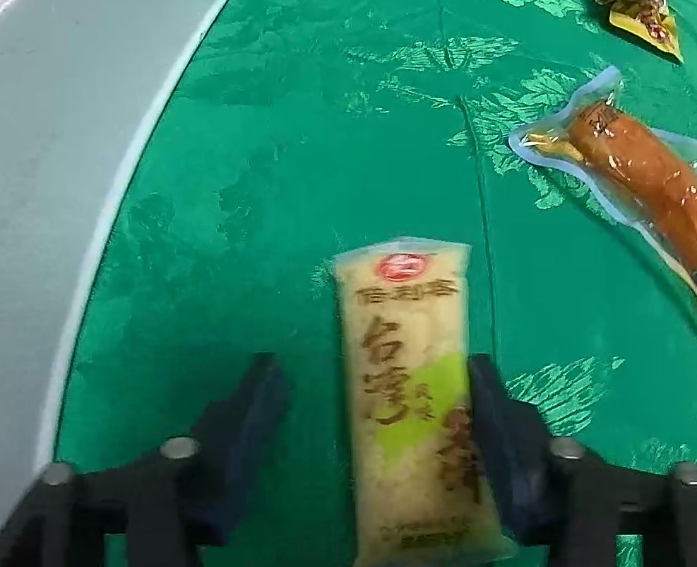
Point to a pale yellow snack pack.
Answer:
(409, 404)

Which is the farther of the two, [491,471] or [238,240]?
[238,240]

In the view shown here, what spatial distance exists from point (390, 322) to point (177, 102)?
0.155 m

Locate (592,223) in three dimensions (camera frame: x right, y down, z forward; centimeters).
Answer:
(9.4, -2.2, 14.9)

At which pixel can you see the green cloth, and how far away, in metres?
(338, 64), 0.200 metres

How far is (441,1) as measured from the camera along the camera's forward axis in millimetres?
236

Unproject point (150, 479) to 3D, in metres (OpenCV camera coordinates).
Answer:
(-0.037, 0.037, 0.070)

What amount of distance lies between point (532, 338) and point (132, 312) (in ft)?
0.437

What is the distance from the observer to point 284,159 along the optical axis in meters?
0.168

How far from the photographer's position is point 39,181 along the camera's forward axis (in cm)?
10.9

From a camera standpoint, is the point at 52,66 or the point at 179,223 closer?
the point at 52,66

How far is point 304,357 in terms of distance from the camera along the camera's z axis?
0.130m

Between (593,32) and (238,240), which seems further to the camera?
(593,32)

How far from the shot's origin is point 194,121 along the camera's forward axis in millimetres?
183

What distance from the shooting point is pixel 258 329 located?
13.4 centimetres

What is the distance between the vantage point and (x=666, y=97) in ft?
0.624

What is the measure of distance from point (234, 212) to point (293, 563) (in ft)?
0.393

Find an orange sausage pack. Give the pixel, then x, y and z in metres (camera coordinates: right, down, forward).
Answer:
[670,220], at (0.132, -0.024, 0.142)

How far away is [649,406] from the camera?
4.49 inches

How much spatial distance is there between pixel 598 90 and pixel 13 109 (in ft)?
0.815
